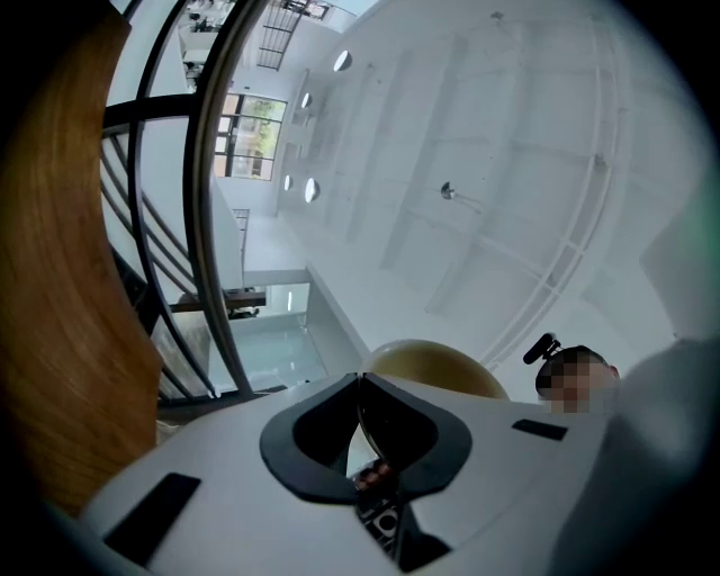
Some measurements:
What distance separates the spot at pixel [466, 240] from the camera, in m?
Approx. 2.207 meters
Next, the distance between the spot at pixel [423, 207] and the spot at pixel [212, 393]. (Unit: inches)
Approx. 142.3 inches
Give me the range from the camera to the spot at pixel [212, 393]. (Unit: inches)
Approx. 29.6 inches
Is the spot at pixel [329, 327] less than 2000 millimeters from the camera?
No
